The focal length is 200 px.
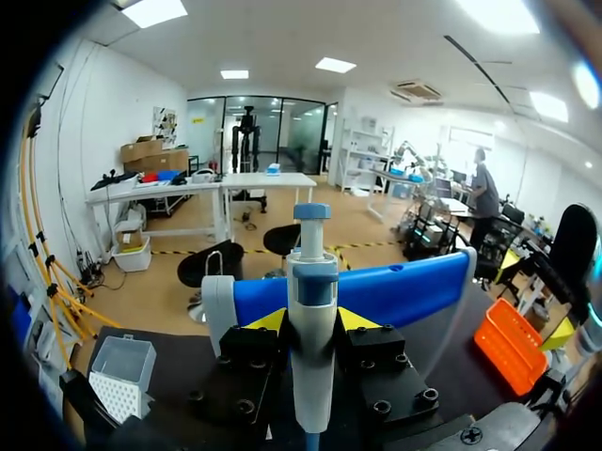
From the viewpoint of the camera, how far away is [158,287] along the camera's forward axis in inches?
50.94

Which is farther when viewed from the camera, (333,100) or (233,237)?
(333,100)

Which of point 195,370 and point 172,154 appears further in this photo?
point 172,154

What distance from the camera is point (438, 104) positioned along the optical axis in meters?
2.98

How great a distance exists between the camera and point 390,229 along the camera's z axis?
2.83 metres

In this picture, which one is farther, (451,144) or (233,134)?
(451,144)

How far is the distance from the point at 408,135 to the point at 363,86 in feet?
5.93

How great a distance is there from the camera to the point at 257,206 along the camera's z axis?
313.7cm

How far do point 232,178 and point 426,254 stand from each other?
2377 millimetres

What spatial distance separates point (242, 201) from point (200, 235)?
1264 millimetres

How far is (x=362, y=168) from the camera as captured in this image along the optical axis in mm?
4330

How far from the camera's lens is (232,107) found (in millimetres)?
4350

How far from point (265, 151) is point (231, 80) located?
2.32m

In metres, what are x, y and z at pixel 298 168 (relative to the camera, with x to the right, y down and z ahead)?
(-0.352, -1.980, 5.700)

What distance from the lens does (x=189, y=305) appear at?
48.29 inches

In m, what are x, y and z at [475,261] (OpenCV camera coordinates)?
(0.215, 0.034, 0.194)

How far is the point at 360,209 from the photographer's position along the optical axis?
3.44 m
